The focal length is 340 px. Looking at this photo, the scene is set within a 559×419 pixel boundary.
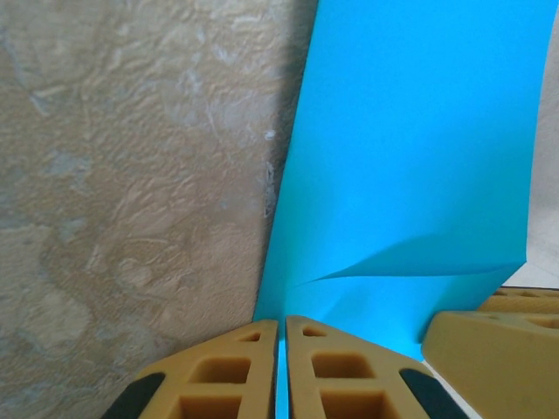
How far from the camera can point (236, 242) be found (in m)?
0.074

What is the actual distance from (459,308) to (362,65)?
85 mm

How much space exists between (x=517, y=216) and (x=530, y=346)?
0.051 metres

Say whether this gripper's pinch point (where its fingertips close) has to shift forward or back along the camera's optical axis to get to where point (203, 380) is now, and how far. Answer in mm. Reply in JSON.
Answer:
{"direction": "back", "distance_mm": 22}

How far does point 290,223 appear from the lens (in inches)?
3.12

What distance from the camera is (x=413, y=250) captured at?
4.26 inches

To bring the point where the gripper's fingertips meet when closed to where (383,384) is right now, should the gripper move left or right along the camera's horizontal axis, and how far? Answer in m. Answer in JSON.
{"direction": "right", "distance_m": 0.018}

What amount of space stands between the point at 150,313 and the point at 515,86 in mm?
123

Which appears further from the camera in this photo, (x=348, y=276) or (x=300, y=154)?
(x=348, y=276)

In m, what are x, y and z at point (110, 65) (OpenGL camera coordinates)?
(-0.024, 0.020, -0.049)

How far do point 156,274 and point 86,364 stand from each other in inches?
0.86

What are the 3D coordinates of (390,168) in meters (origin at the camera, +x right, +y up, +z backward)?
(0.030, 0.010, -0.090)

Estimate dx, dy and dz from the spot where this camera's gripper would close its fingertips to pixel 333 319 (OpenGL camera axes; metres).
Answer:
(0.016, 0.001, -0.007)

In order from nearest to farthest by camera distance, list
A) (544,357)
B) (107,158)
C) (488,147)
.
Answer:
(107,158) < (544,357) < (488,147)

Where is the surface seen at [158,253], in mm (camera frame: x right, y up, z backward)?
(-22, -9, -65)

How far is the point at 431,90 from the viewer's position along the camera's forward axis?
87mm

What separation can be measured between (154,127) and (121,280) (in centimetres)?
2.9

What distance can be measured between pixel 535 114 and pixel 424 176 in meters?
0.051

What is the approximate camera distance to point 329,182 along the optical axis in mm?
80

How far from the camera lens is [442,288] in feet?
0.351

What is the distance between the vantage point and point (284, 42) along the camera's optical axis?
6.2 centimetres

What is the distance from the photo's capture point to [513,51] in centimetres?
9.9

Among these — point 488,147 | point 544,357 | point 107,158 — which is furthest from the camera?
point 488,147

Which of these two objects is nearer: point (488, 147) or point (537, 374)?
point (537, 374)

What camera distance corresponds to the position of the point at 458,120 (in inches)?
3.85

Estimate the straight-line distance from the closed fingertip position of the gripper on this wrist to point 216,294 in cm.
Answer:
2.7
